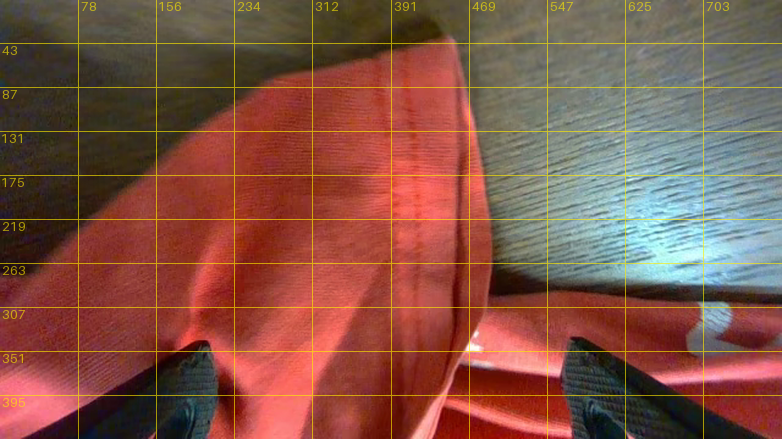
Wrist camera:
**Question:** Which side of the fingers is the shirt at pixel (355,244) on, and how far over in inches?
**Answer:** left: 0.3 inches

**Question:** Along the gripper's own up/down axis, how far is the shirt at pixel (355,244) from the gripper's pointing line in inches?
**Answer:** up: 0.9 inches

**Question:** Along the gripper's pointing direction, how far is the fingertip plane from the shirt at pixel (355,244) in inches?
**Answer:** about 0.7 inches

